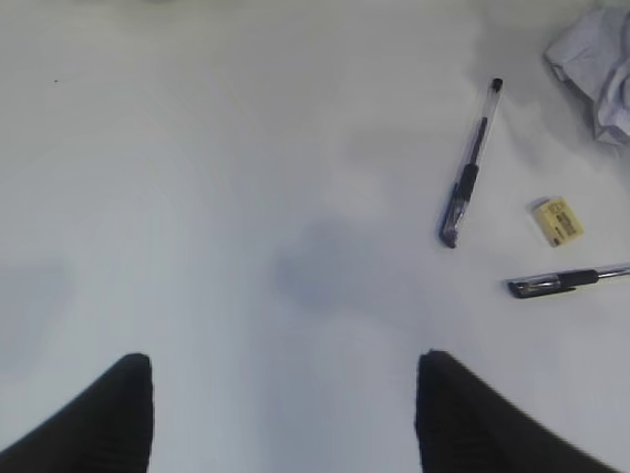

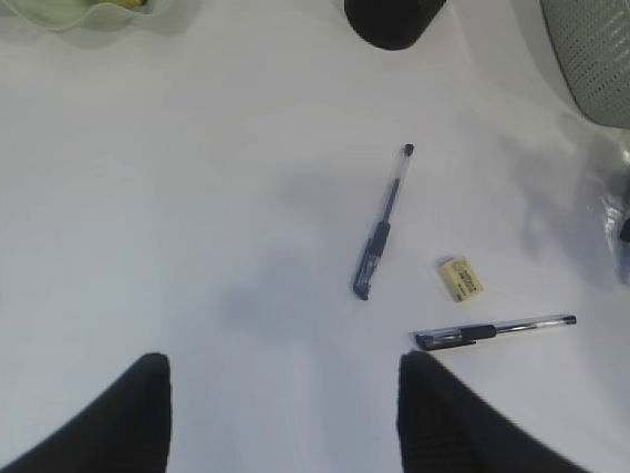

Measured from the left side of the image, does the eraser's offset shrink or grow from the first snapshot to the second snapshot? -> Shrink
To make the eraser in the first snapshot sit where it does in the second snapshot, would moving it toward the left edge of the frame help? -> Yes
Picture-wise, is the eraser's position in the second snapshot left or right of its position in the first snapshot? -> Left
